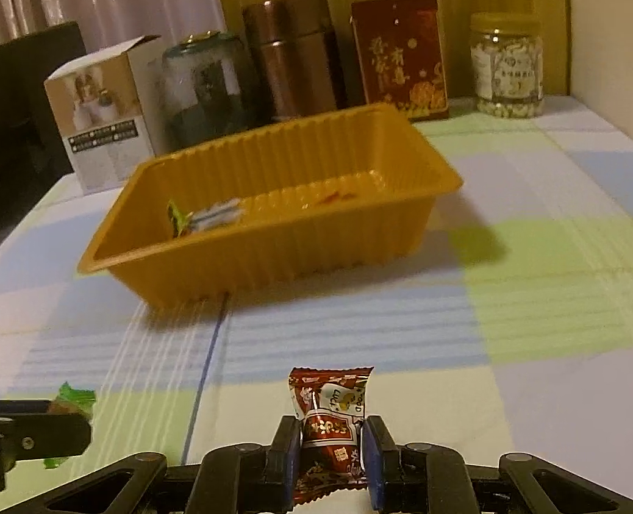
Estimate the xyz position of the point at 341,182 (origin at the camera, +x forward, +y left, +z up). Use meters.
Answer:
(0.471, -0.026, 0.078)

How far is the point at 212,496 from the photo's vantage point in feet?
0.23

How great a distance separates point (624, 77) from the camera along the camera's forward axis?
46.5 cm

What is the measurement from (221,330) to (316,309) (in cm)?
6.9

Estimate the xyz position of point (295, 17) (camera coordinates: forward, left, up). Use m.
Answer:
(0.508, 0.027, 0.297)

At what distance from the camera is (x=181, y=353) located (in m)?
0.30

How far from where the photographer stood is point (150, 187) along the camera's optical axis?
1.464ft

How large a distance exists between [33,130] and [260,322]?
733 millimetres

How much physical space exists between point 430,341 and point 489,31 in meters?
0.45

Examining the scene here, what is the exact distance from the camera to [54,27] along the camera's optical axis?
801mm

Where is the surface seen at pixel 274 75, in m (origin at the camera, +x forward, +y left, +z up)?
(0.550, 0.054, 0.232)

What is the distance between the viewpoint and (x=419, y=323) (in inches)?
11.12

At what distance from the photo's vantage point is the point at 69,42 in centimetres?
85.4

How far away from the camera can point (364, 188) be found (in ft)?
1.48

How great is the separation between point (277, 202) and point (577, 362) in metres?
0.32

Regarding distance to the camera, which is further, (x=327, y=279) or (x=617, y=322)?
(x=327, y=279)

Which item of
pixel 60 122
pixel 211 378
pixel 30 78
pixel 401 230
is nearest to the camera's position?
pixel 211 378

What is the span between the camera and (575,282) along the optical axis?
11.20 inches

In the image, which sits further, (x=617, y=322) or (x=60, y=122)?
(x=60, y=122)

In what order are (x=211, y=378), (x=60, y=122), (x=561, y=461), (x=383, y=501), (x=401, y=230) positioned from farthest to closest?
(x=60, y=122) > (x=401, y=230) > (x=211, y=378) > (x=561, y=461) > (x=383, y=501)

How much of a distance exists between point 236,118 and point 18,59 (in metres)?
0.51

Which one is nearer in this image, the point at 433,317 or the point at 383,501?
the point at 383,501

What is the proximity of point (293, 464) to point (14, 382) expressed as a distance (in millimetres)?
324
